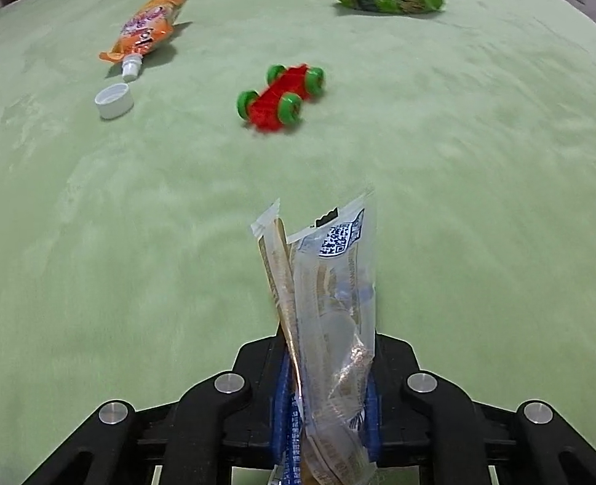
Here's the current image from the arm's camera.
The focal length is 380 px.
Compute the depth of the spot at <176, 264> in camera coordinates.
about 173 mm

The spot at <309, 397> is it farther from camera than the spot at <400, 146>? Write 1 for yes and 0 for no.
0

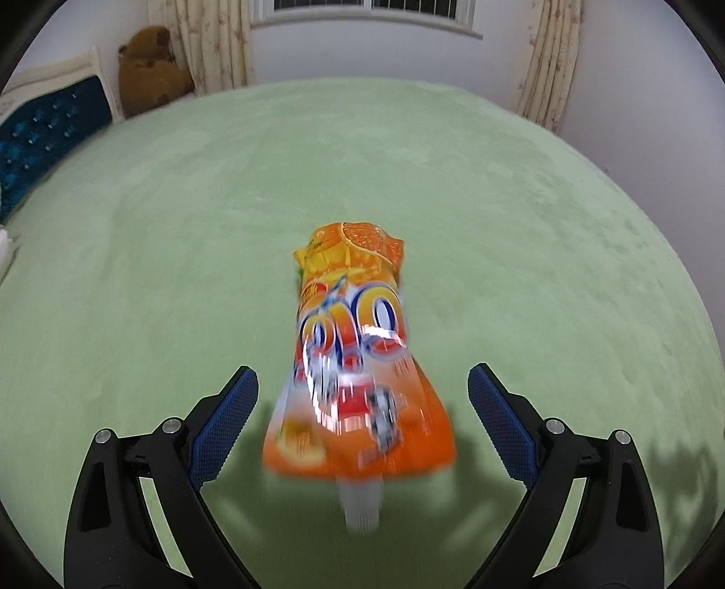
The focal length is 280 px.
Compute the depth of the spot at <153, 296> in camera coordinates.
about 184 mm

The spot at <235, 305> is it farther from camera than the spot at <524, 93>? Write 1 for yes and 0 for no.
0

